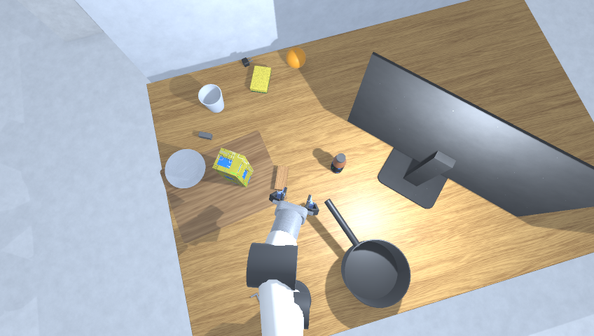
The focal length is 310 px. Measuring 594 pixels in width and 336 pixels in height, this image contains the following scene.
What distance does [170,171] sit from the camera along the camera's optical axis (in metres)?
1.13

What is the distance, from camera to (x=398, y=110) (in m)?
0.79

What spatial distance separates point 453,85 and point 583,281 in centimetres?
142.6

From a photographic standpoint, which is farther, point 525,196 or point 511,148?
point 525,196

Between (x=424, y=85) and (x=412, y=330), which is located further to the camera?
(x=412, y=330)

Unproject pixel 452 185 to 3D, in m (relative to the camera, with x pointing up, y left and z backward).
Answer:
(-0.062, -0.565, -1.112)

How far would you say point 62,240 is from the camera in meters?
1.78

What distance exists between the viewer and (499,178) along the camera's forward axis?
806 mm

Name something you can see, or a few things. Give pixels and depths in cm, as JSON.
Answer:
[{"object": "pot", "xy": [373, 268], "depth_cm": 104.2}, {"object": "monitor", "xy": [464, 145], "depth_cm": 76.5}, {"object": "plate", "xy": [185, 169], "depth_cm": 113.7}, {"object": "cup", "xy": [211, 97], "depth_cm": 118.7}]

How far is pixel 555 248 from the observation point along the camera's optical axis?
1053mm

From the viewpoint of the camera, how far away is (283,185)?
1098mm

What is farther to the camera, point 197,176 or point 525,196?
point 197,176

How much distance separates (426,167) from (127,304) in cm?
170.4

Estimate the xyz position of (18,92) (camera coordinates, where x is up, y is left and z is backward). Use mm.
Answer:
(500, 1833, -2017)

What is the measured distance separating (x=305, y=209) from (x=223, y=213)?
431 mm

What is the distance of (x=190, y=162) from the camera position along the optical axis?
3.749 feet

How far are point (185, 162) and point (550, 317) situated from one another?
6.605 ft

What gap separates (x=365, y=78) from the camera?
0.75 metres
